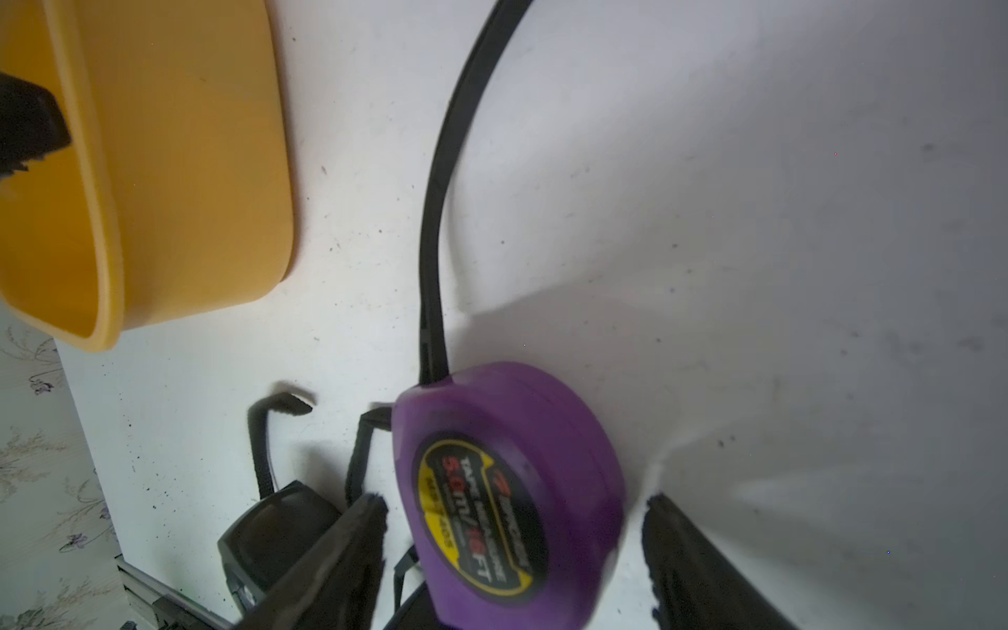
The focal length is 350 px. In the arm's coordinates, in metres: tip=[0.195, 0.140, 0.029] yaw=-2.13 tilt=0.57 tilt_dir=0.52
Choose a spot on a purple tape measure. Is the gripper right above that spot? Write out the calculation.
Purple tape measure: at (491, 431)
Where the gripper would land: (509, 514)
Gap right in the image ≈ -0.001 m
Gap up in the image ≈ 0.026 m
Image right, in the arm's axes = (cos(yaw), sin(yaw)) = (cos(-2.13), sin(-2.13)) = (-0.531, -0.848)
Image up, in the arm's axes = (-sin(yaw), cos(yaw)) = (0.848, -0.531)
Move = gap right * image right + gap up * image up = -0.001 * (-0.531, -0.848) + 0.026 * (0.848, -0.531) = (0.023, -0.013) m
New position = tip + move = (0.195, 0.140) + (0.023, -0.013) = (0.218, 0.127) m
Length of the move = sqrt(0.023^2 + (-0.013)^2) = 0.026 m
Lined up (within 0.02 m)? 0.026 >= 0.02, so no
